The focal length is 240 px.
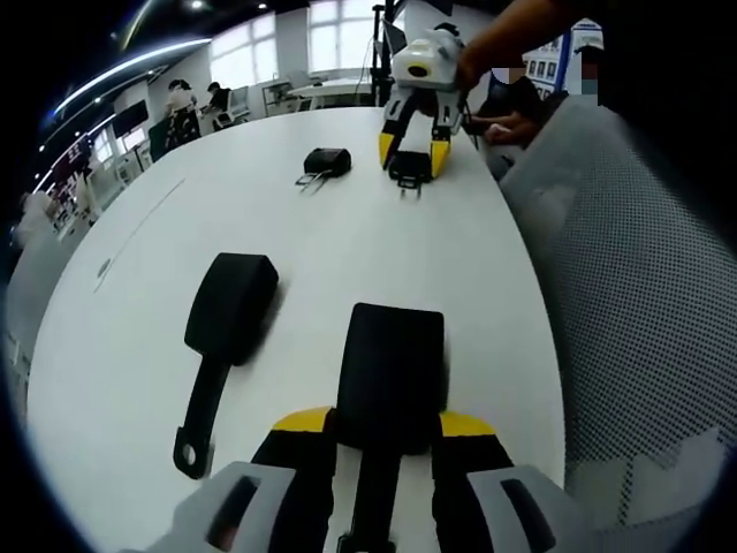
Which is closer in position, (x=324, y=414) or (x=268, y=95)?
(x=324, y=414)

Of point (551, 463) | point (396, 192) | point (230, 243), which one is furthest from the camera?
point (396, 192)

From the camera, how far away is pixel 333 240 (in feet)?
0.637

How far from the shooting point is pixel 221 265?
0.139 m

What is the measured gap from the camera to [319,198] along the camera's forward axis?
23.0 cm

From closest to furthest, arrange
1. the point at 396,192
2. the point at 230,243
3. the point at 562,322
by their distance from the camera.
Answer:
the point at 562,322 < the point at 230,243 < the point at 396,192

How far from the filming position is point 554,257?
0.179 m

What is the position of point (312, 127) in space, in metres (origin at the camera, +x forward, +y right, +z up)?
(0.399, -0.130, 0.331)

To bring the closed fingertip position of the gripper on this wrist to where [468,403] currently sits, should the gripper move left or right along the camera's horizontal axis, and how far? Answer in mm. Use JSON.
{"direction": "right", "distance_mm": 49}

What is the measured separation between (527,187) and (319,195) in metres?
0.241

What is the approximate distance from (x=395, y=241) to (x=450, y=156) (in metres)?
0.213

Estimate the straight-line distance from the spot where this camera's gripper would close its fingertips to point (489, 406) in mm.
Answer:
64

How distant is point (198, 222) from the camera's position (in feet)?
0.708

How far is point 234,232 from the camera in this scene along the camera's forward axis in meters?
0.203

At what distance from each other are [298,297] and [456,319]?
0.107 metres

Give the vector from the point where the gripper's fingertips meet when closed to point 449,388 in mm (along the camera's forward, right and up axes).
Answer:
(12, 38, 2)

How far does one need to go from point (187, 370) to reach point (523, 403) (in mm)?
223

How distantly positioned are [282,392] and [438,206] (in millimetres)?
208

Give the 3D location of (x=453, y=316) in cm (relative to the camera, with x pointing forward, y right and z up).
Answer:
(15.6, 5.1, -1.7)

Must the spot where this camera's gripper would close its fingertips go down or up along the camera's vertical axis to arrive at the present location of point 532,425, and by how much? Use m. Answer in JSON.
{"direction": "down", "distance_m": 0.025}

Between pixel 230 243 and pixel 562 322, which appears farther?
pixel 230 243

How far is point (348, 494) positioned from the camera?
9.1 centimetres

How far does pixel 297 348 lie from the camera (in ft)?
0.461

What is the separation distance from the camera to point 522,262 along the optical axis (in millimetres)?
187

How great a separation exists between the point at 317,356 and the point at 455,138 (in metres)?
0.421

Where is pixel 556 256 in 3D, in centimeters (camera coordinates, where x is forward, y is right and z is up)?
(17.6, 16.4, 3.2)
